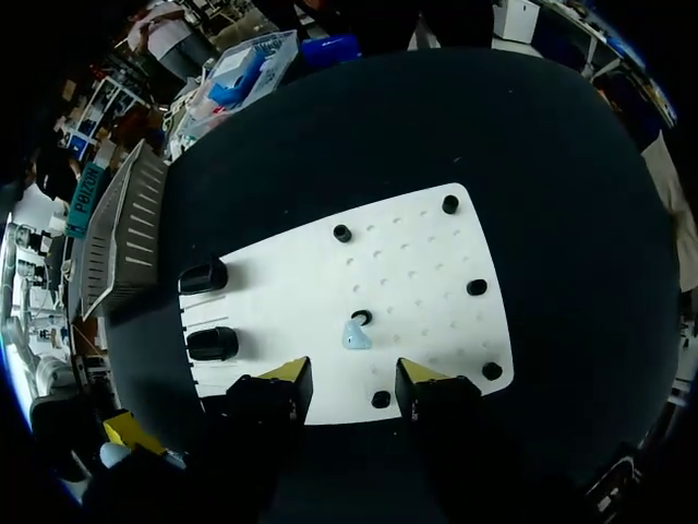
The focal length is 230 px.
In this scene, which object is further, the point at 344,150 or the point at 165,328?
the point at 165,328

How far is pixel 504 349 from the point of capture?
0.132 metres

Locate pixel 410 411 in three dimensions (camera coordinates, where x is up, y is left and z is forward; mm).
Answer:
(-54, -22, 77)

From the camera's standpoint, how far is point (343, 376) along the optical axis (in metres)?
0.156

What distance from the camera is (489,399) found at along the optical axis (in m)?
0.135

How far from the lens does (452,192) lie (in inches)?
6.08

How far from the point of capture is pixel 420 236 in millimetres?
156

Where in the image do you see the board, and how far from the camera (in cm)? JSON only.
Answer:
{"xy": [420, 273], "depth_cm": 15.3}

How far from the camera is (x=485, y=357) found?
135mm

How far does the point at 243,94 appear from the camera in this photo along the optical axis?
39.6 centimetres

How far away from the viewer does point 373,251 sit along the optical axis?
0.533 feet

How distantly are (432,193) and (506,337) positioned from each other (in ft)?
0.391

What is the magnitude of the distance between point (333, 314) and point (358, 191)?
100 millimetres

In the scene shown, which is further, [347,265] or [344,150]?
[344,150]

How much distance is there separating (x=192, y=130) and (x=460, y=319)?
651 millimetres

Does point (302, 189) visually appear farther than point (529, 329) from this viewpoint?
Yes

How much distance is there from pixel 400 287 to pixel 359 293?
29mm

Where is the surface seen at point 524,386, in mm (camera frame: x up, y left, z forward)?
(-90, -135, 129)

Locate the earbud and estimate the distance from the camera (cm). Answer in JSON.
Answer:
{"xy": [354, 336], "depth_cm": 12.6}
